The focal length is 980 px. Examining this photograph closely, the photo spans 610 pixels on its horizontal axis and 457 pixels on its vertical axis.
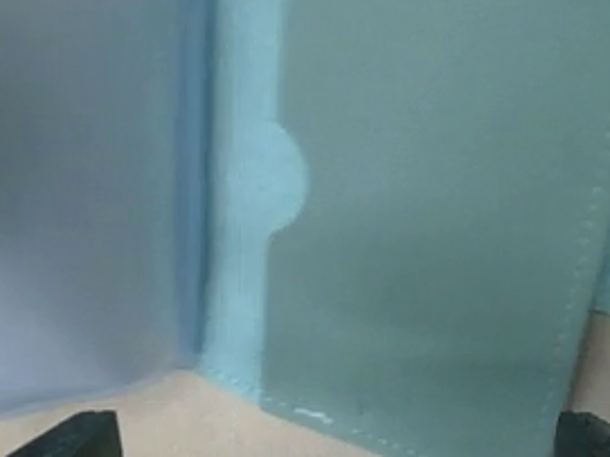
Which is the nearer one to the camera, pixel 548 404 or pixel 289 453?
pixel 548 404

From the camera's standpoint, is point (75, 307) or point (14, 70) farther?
point (75, 307)

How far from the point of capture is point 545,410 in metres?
0.167

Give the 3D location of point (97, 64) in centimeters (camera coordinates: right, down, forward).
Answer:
(-3.3, -2.6, 16.0)

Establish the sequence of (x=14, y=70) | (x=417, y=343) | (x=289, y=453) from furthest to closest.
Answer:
(x=289, y=453)
(x=417, y=343)
(x=14, y=70)

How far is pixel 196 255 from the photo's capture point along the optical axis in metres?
0.190

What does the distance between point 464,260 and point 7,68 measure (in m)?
0.080

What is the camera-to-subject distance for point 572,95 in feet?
0.486

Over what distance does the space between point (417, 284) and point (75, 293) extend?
6.1 centimetres

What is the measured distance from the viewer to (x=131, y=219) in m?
0.176

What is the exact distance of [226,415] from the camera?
20.9 cm

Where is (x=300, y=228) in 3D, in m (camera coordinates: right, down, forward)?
(-0.001, 0.000, 0.179)

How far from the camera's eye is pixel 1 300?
170 mm

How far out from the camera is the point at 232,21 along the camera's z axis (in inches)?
6.66

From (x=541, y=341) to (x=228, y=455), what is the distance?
0.079 m

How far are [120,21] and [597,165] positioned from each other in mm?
79

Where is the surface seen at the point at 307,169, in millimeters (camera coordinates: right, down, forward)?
(1, -10, 173)

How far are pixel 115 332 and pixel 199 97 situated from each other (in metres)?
0.046

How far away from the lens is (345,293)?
0.179m

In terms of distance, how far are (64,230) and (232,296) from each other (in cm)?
3.8

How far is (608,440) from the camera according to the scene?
12.5 cm

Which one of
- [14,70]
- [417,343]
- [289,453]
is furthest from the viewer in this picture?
[289,453]
